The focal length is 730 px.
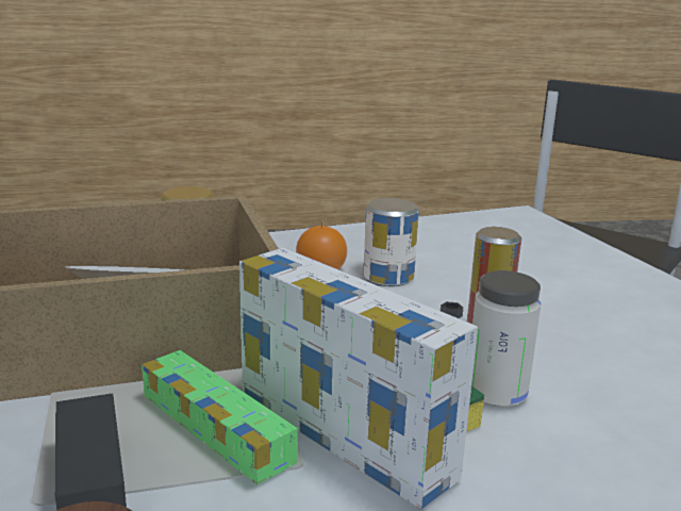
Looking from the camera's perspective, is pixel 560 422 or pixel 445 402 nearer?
pixel 445 402

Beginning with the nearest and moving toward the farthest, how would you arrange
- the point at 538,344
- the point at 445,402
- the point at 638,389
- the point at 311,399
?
the point at 445,402 < the point at 311,399 < the point at 638,389 < the point at 538,344

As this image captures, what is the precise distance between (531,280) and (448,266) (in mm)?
375

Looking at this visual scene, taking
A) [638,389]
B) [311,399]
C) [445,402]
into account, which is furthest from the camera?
[638,389]

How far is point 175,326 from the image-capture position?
76.3 cm

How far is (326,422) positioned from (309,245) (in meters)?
0.400

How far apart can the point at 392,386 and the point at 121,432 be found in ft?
0.895

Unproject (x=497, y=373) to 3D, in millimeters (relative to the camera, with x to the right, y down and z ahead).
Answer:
(157, 118, 733)

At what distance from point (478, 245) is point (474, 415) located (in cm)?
22.1

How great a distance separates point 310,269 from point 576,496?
305mm

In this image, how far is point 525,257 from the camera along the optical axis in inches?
45.45

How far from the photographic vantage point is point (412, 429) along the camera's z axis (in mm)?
586

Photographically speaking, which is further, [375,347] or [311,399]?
[311,399]

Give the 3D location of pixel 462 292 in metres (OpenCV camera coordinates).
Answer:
(0.170, 0.051, 1.020)

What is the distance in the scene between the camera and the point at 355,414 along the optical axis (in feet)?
2.070

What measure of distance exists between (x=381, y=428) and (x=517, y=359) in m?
0.187

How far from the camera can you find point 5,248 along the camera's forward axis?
0.926 metres

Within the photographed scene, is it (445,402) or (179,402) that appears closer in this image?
(445,402)

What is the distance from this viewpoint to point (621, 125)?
6.332ft

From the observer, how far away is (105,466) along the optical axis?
1.870 feet

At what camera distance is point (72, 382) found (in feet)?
2.466

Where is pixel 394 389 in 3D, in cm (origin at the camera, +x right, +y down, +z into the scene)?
(4.3, 10.7, 58.9)

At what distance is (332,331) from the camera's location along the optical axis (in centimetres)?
62.6
